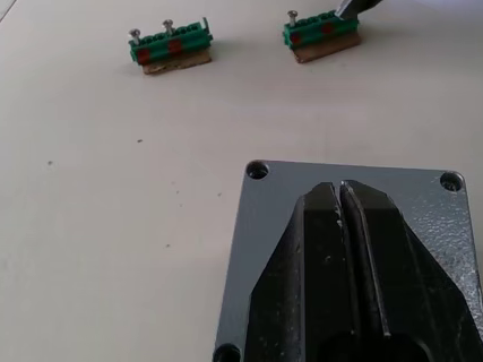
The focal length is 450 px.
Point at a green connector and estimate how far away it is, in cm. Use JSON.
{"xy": [312, 29], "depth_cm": 26.2}
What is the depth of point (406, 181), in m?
0.140
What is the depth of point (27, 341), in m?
0.179
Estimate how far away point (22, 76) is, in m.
0.269
